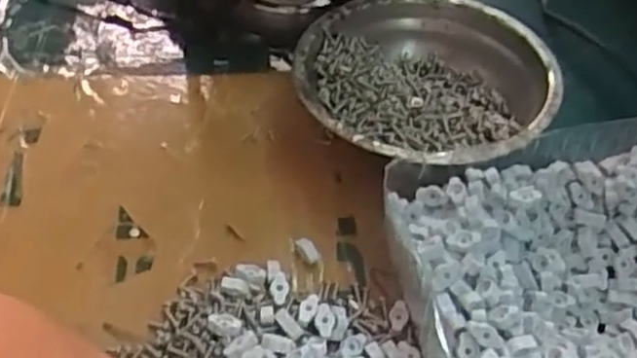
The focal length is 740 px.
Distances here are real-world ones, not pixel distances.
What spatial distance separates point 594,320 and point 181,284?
0.17 metres

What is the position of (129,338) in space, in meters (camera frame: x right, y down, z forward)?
(-0.075, 0.063, 0.300)

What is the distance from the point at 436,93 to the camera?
36.2 cm

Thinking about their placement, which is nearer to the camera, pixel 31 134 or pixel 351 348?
pixel 351 348

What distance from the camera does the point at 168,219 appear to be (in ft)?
1.13

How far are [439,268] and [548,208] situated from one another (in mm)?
71

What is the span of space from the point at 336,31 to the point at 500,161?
0.12m

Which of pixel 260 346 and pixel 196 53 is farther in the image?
pixel 196 53

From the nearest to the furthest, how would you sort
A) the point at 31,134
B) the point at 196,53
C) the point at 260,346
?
1. the point at 260,346
2. the point at 31,134
3. the point at 196,53

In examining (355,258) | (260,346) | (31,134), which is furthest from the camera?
(31,134)

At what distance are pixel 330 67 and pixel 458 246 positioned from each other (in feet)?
0.41

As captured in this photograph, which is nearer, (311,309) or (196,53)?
(311,309)

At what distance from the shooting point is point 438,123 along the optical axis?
1.148 feet

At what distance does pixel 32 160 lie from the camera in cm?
37.0

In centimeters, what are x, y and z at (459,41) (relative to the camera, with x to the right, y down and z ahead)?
(7.6, -7.4, 39.5)

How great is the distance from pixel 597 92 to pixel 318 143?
0.17m

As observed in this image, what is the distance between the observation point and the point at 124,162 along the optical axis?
1.215 feet

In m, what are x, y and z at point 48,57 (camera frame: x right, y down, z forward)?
(-0.150, -0.068, 0.420)

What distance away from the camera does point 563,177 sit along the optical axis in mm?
320

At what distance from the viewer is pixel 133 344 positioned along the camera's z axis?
0.980ft

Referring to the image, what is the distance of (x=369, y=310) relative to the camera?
309 millimetres

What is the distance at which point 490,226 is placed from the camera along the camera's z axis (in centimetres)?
29.7
